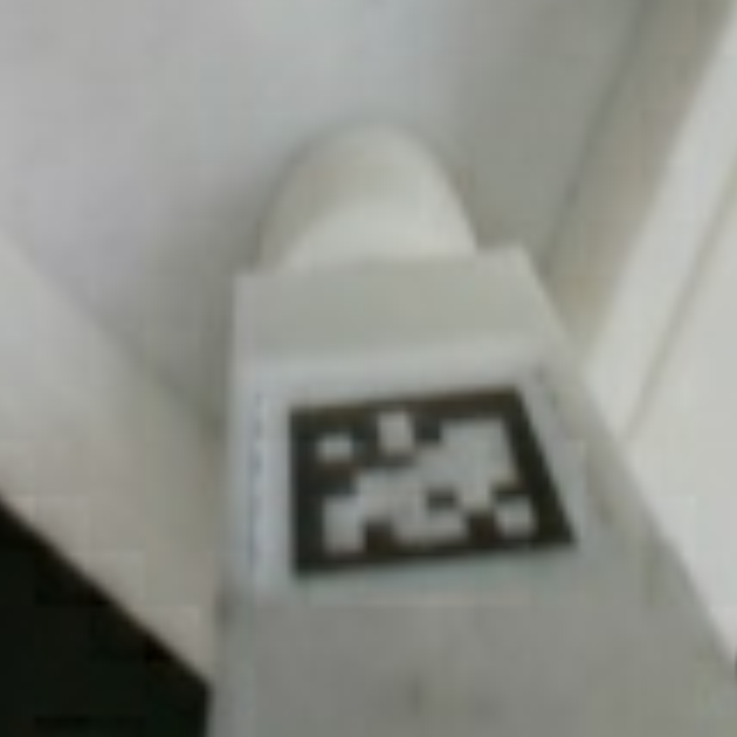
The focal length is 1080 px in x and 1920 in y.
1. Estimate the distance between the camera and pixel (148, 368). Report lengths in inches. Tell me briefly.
Along the camera's viewing axis, pixel (148, 368) is 6.1 inches out.
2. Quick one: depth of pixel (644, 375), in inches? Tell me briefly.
The depth of pixel (644, 375) is 5.1 inches.
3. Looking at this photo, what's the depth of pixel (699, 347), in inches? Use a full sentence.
Relative to the camera, pixel (699, 347) sits at a depth of 5.1 inches.
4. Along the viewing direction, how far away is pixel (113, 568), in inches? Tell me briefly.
The distance between the lens and pixel (113, 568) is 5.2 inches.
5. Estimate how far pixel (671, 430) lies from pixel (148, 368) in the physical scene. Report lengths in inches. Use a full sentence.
Measured in 3D, the distance from pixel (148, 368) to pixel (671, 430) is 2.8 inches.
